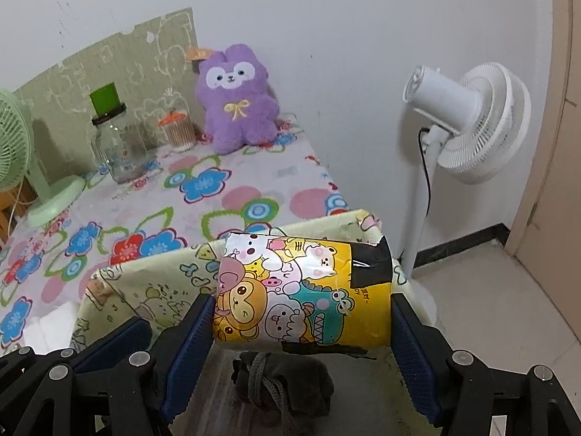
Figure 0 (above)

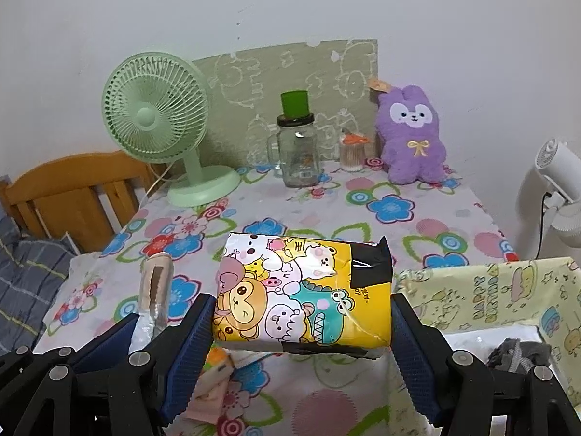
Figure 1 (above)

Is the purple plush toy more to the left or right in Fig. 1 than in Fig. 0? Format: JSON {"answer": "right"}
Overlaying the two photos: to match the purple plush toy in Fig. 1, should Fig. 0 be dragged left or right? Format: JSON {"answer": "right"}
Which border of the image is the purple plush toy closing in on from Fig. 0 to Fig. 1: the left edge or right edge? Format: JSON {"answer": "right edge"}
